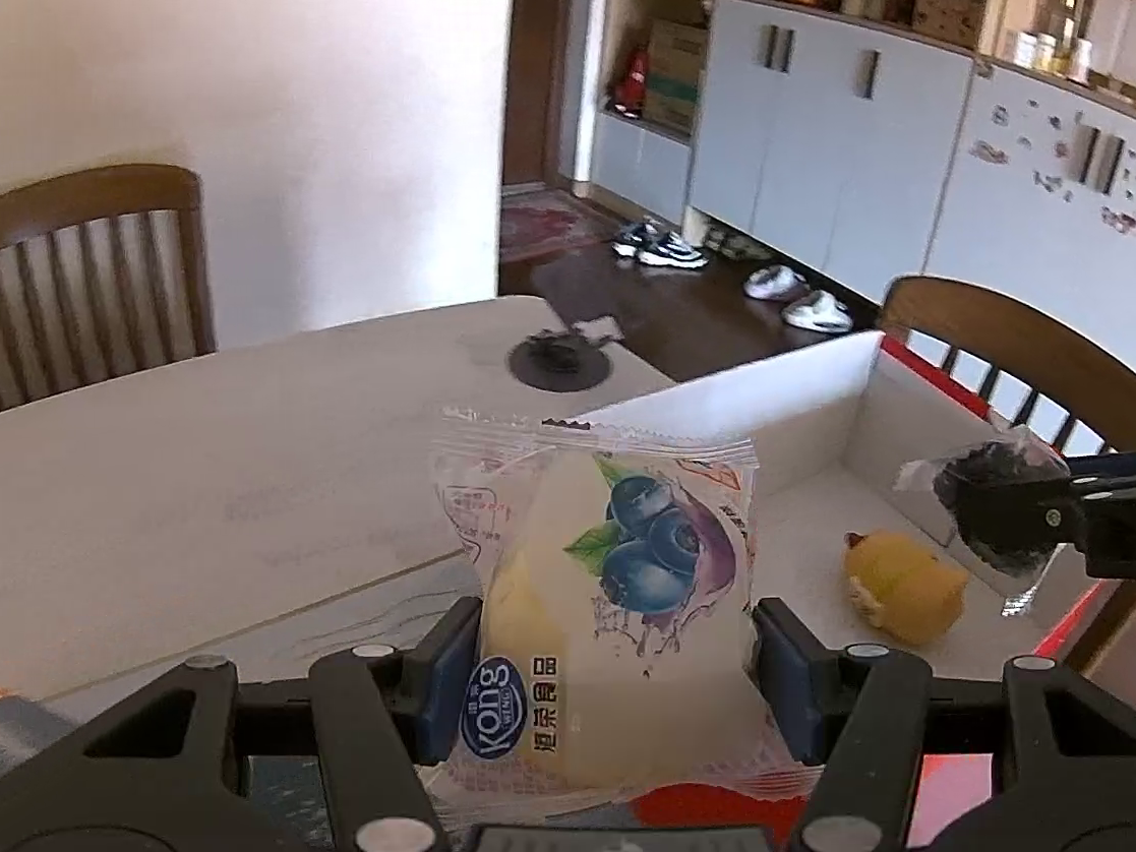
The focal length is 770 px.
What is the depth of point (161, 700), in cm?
7.8
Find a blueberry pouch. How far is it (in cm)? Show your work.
Location: (607, 545)
Edge pixels: (602, 803), (603, 427)
Size in the image = sqrt((603 - 602)^2 + (803 - 427)^2) = 376 px
True size ≈ 6.5 cm
Depth = focal length * true size / size in the image = 770 * 6.5 / 376 = 13.3 cm
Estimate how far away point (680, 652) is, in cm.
11.9
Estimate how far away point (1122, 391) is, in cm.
63.2
